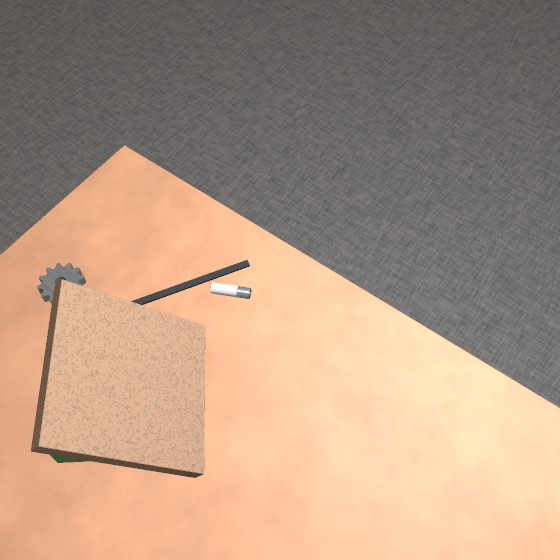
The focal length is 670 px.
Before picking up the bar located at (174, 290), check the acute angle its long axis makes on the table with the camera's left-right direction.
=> 23 degrees.
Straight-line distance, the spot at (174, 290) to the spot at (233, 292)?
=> 77 millimeters.
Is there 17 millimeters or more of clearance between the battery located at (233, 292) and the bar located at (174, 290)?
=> No.
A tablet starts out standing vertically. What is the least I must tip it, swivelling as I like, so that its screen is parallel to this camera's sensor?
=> 59 degrees.
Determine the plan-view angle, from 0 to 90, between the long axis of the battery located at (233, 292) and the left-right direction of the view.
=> 10 degrees.
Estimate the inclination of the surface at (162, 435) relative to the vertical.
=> 49 degrees.
